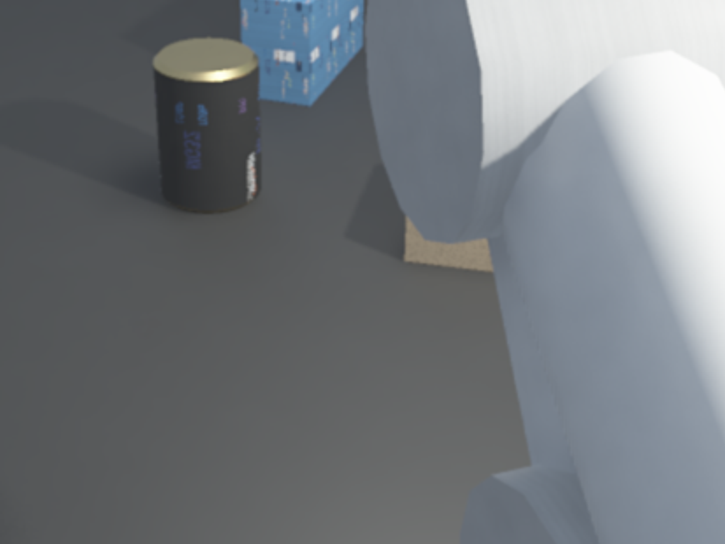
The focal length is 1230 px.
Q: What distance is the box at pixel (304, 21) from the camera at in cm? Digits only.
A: 101.9
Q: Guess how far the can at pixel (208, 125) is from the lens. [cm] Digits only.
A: 85.3
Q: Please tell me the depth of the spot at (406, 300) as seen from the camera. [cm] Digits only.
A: 80.1
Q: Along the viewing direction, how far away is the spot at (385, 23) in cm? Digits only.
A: 41.6
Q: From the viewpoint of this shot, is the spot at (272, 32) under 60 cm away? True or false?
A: false
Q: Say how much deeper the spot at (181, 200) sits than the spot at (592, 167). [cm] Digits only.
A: 54.9
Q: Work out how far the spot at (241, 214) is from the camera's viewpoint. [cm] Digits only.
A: 89.4
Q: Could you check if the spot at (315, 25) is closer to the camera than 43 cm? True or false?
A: false
